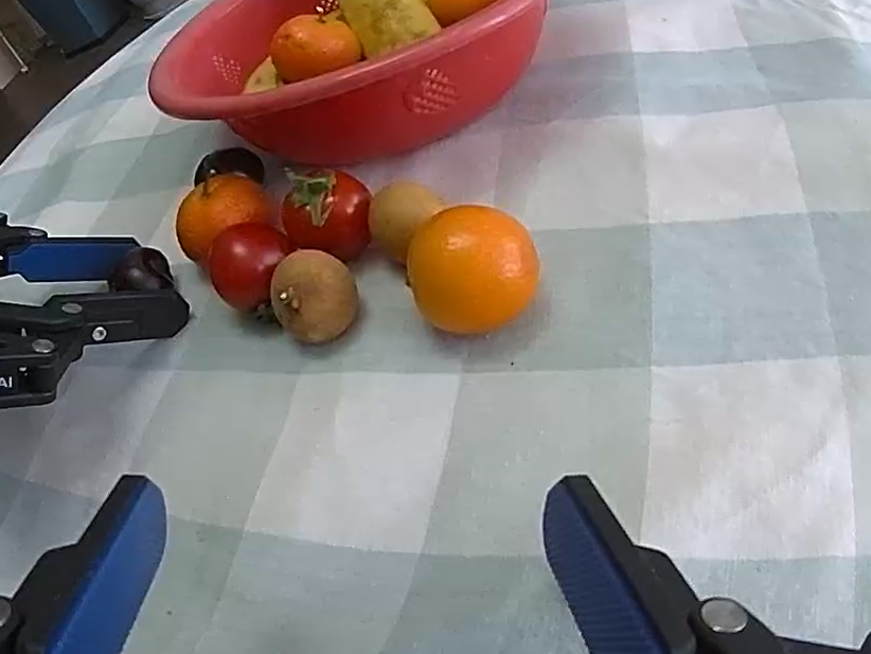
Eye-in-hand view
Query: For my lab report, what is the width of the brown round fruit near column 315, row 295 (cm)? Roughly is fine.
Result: Roughly 3 cm.
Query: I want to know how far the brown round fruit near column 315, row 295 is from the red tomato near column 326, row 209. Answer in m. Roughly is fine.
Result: Roughly 0.03 m.
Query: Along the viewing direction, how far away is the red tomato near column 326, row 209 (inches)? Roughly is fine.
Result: Roughly 8 in.
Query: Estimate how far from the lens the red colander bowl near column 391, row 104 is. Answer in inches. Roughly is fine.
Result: Roughly 8 in.
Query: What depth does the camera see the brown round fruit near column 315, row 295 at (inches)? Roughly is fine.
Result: Roughly 8 in.
